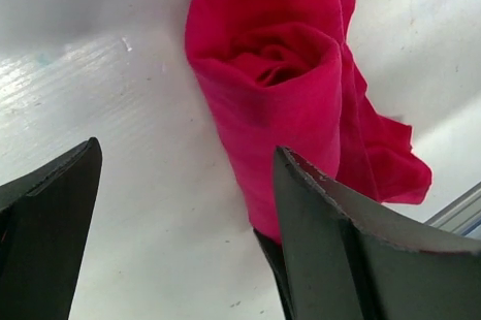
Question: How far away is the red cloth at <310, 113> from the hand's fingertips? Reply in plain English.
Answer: Straight-line range from the fingertips to the red cloth at <310, 113>: 7.3 centimetres.

